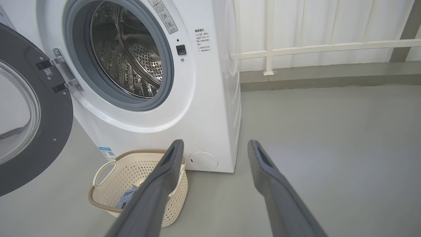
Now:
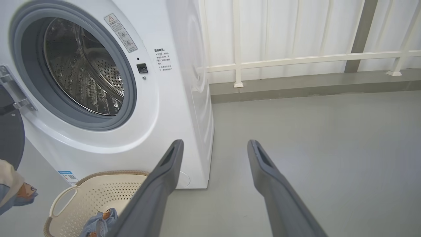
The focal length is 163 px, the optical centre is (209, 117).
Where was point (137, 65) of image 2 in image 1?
[176, 46]
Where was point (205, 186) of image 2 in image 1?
[232, 171]
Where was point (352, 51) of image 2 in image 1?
[401, 37]
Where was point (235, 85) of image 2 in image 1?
[264, 73]
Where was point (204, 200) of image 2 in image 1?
[231, 184]
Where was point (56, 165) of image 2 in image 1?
[97, 142]
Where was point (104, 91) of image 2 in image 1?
[139, 76]
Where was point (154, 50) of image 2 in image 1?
[195, 31]
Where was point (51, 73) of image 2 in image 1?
[95, 56]
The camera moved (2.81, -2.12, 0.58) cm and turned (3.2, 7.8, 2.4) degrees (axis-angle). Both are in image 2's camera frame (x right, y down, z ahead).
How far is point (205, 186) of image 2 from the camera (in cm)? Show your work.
In image 1: (232, 171)
Lens distortion: small
Corrected for the turn = (232, 171) rotated by (-3.2, -7.8, -2.4) degrees = (212, 180)
Shift in x = 212 − 205 = 7 px, too small to triangulate
Estimated depth ≈ 55.6 cm
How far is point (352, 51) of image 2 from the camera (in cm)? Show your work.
In image 1: (401, 37)
Lens distortion: too large to triangulate
Estimated depth ≈ 101.6 cm
